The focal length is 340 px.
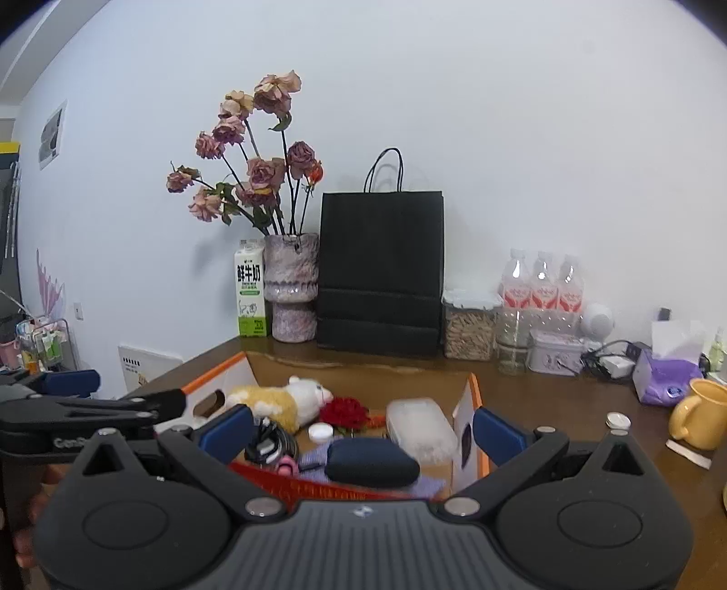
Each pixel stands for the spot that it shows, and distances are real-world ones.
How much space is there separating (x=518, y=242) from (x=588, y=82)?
46.0 cm

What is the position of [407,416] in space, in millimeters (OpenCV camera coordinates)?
(49, 102, 378)

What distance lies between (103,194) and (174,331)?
69.3 centimetres

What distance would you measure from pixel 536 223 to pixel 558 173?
132mm

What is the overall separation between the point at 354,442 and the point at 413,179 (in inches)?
23.65

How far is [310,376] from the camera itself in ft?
1.545

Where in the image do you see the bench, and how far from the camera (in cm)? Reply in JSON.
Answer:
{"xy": [567, 408], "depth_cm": 45.2}

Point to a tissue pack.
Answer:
[668, 374]

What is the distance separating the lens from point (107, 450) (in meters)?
0.066

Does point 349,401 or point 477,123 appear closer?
point 349,401

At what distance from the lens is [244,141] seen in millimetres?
775

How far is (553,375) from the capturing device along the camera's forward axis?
57.2 cm

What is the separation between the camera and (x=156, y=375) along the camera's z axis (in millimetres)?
1098

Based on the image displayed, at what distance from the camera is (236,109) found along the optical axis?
21.04 inches

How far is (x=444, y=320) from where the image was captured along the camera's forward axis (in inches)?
25.78

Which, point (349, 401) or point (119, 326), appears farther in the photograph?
point (119, 326)

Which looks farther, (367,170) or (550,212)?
(367,170)

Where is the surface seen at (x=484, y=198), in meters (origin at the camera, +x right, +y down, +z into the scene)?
(0.257, -0.279, 0.660)

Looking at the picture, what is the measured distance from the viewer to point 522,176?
0.621 m
